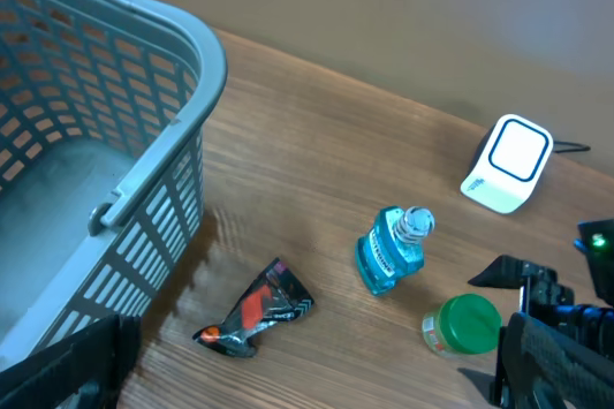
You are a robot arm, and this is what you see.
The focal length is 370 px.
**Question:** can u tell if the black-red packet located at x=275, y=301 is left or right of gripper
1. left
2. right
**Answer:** 1

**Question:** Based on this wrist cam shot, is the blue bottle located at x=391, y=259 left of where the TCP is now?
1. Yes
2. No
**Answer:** 2

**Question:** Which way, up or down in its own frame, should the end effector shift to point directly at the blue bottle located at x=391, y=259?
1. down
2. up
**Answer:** 1

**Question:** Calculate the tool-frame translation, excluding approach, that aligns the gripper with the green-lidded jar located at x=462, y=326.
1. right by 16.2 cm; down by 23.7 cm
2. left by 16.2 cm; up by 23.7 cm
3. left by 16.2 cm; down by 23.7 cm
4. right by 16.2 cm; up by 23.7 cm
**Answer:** 1

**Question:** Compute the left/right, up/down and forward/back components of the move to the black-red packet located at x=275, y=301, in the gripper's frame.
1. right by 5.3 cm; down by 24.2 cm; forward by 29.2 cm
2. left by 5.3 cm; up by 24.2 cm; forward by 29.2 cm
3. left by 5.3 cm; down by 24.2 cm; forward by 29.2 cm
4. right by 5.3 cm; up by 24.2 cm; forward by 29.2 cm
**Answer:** 3

